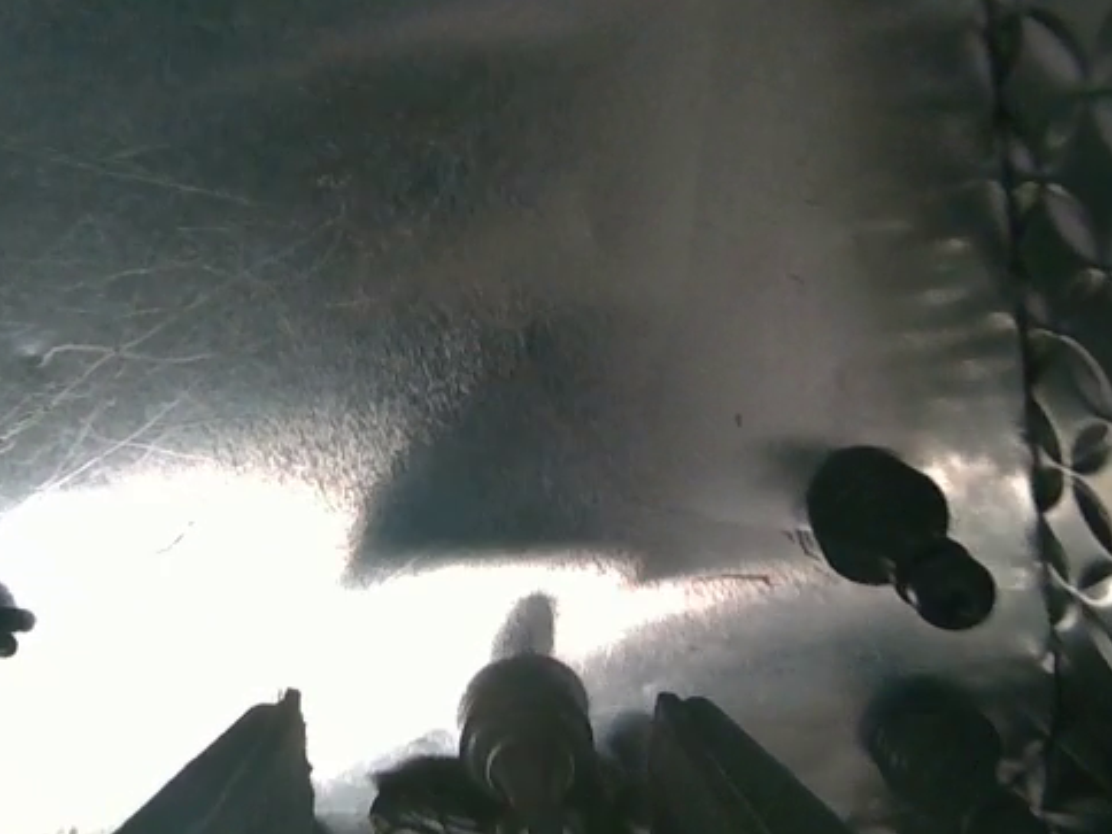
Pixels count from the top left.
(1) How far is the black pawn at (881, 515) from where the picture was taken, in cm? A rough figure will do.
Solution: Estimated at 11 centimetres.
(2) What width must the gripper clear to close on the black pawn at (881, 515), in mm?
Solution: I'd say 14 millimetres.
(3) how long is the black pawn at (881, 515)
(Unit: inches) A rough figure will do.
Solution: That's around 1 inch.
